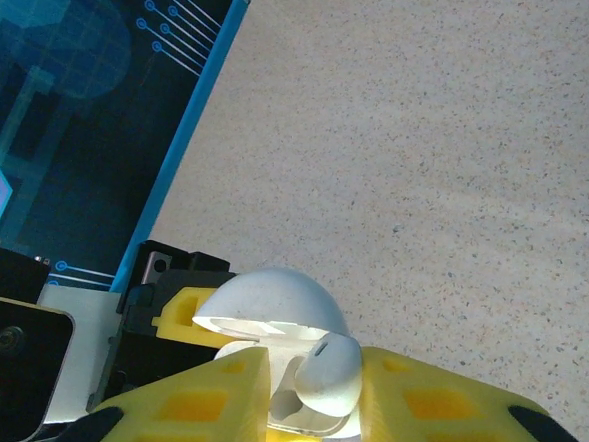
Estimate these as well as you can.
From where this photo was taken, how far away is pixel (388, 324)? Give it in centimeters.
36.7cm or so.

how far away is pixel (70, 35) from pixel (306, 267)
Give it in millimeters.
About 541mm.

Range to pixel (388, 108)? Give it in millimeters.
It's about 446mm away.

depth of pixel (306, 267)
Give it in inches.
17.8in, roughly.

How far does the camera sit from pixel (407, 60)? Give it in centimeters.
Looks like 45.0cm.

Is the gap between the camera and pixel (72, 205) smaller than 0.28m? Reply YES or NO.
NO

